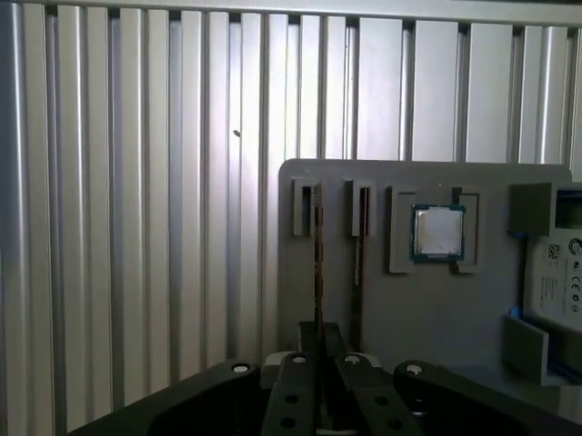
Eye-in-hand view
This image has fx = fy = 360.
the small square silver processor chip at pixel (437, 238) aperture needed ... 0.033 metres
